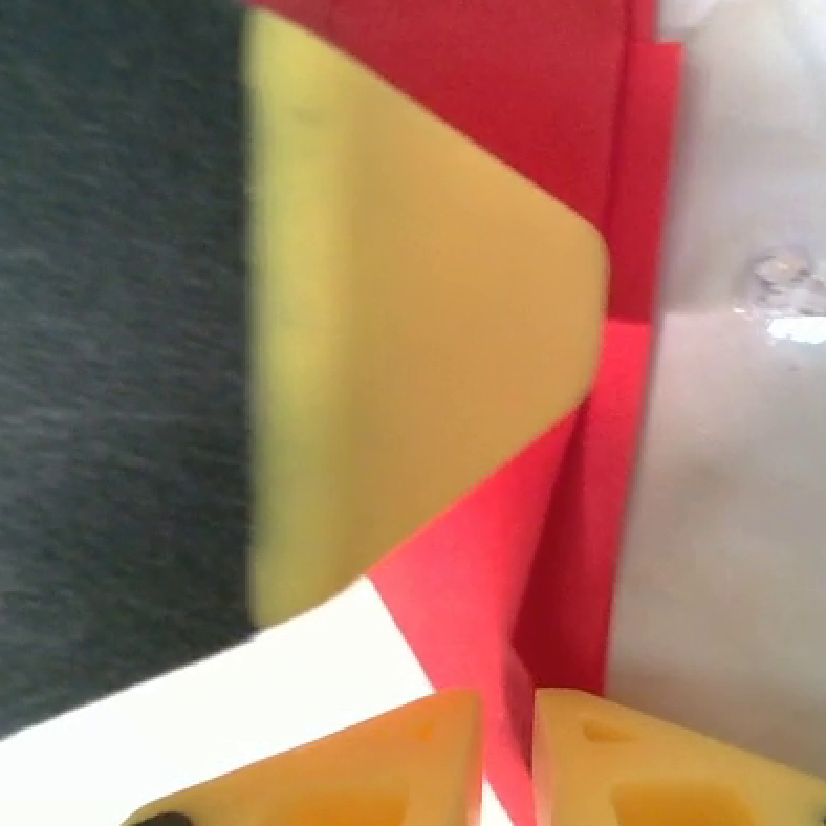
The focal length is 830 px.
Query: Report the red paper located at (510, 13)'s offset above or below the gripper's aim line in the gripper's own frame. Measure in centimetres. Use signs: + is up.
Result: 7.3
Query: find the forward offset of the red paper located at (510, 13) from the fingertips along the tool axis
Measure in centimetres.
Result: 3.3
